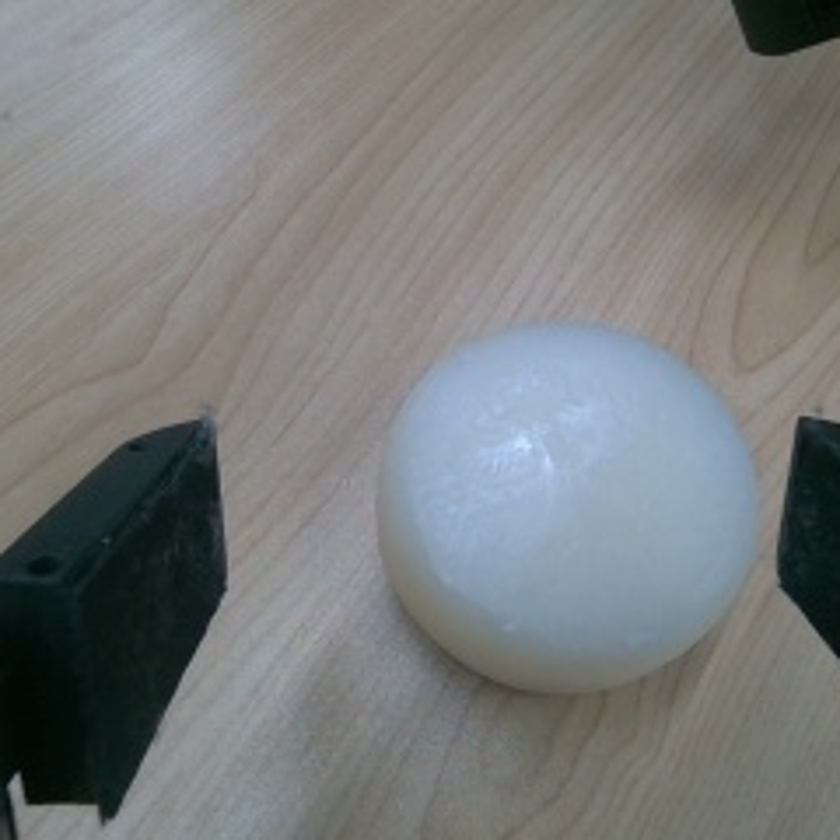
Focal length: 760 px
What would you say the width of the white ball is? Answer: 6 cm
